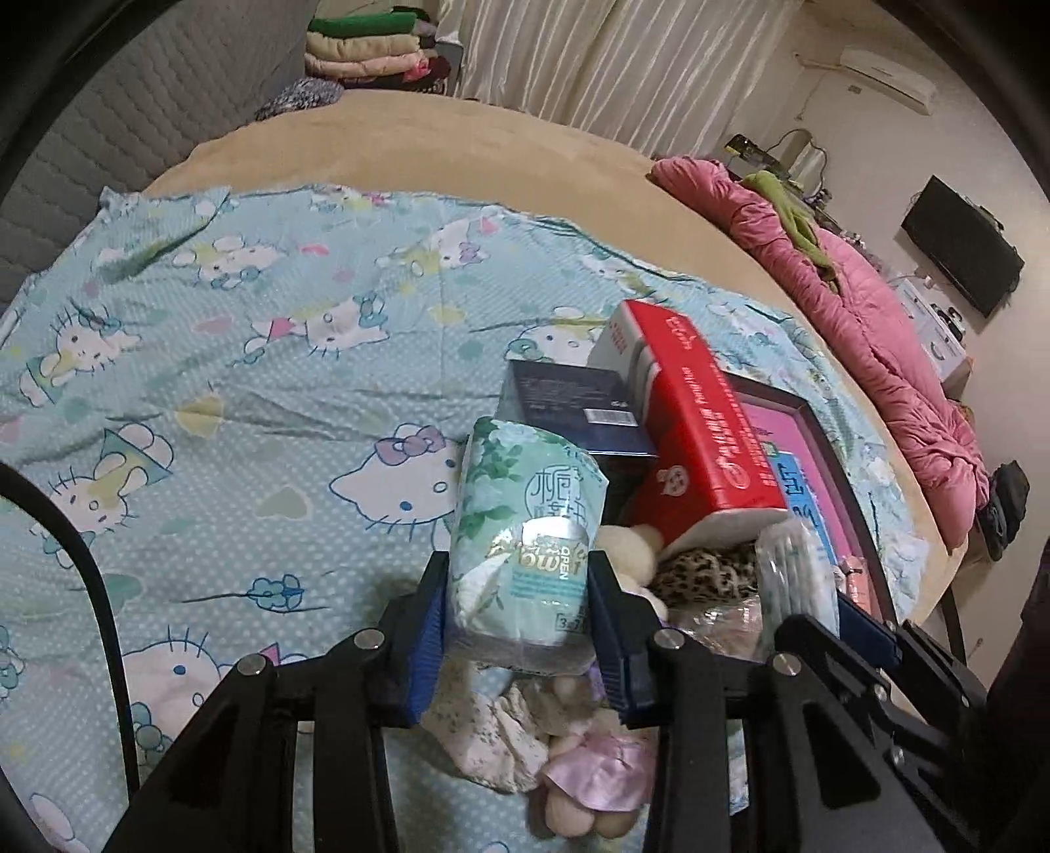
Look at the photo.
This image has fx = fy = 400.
Q: Which direction on screen, down or up, brings the cream plush toy to the floral cloth at <486, 729>?
A) up
B) down
A: B
Q: To head to the green floral tissue pack, should the floral cloth at <486, 729> move down or up in the image?
A) up
B) down
A: A
Q: Is the green floral tissue pack narrow enough for a 2 in grip?
A) Yes
B) No
A: A
Q: to bring the cream plush toy to the green floral tissue pack, closer to camera or farther from camera?
A) farther
B) closer
A: B
